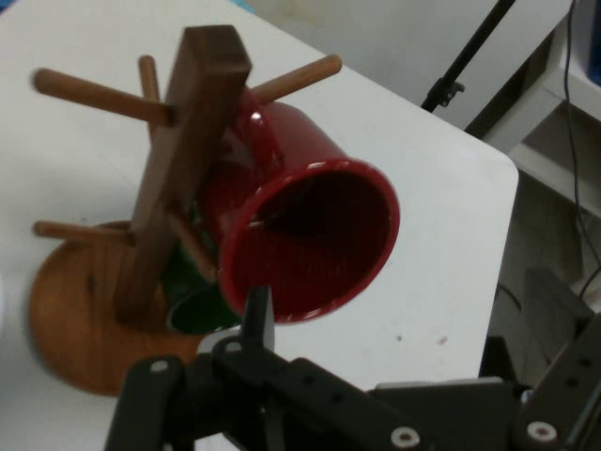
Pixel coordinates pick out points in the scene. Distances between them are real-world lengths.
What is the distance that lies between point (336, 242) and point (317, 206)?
0.029m

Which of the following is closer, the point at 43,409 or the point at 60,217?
the point at 43,409

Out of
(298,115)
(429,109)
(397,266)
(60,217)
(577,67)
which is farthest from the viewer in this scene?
(577,67)

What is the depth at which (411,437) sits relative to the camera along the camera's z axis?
0.307ft

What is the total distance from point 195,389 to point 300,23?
3.779 ft

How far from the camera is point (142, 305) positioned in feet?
1.438

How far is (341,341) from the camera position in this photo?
1.718ft

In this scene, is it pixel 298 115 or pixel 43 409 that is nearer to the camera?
pixel 298 115

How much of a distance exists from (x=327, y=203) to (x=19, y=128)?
33.4 cm

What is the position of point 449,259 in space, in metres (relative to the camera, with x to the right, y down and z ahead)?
(0.158, 0.038, 0.609)

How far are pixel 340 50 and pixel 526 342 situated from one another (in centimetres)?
78.1

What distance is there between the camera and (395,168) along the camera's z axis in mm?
652

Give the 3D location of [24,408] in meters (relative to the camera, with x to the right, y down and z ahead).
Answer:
(-0.201, 0.134, 0.417)

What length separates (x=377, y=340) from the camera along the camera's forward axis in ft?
1.759

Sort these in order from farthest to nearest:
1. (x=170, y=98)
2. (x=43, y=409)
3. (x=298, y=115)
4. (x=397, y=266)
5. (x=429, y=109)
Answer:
1. (x=429, y=109)
2. (x=397, y=266)
3. (x=43, y=409)
4. (x=298, y=115)
5. (x=170, y=98)

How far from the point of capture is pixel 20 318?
44.6 centimetres

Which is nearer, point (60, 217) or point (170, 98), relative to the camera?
point (170, 98)

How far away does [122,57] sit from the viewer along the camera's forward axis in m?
0.602

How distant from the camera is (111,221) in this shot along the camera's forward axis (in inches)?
20.08

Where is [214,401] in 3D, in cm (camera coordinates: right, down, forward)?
(-1.9, 4.0, 12.8)

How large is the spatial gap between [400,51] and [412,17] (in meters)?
0.083

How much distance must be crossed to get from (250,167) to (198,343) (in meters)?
0.234

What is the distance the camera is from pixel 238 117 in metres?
0.261
